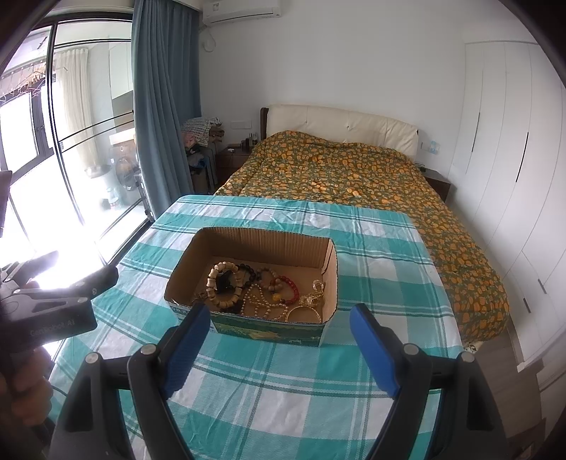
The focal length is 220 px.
Depth-wise, of the blue curtain at (x=163, y=106) and the gold ornament at (x=315, y=294), the nearer is the gold ornament.
Relative to the camera, the open cardboard box at (x=262, y=239) sits at a depth of 18.4 in.
The estimated depth of the point at (x=198, y=95) from the camera is 79.9 in.
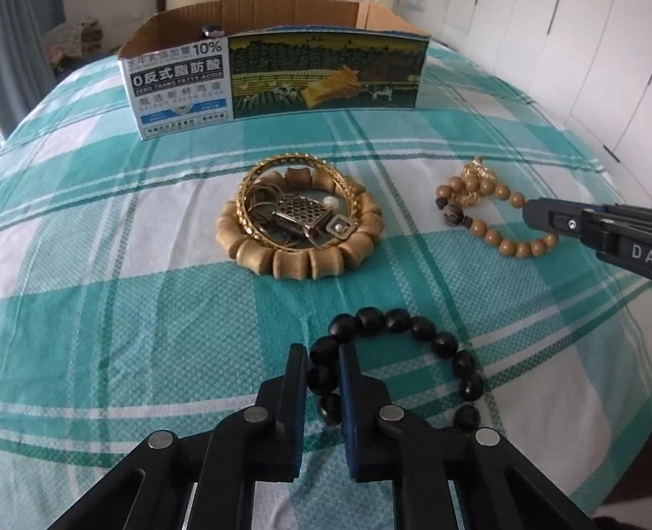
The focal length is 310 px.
Depth-wise, of the teal plaid bed at (x=70, y=293) and the point at (x=286, y=394), the nearer is the point at (x=286, y=394).
Relative to the camera, the point at (x=382, y=144) sits at a depth of 9.4 in.
The estimated depth of the point at (x=104, y=471) from the camera is 3.3 in.
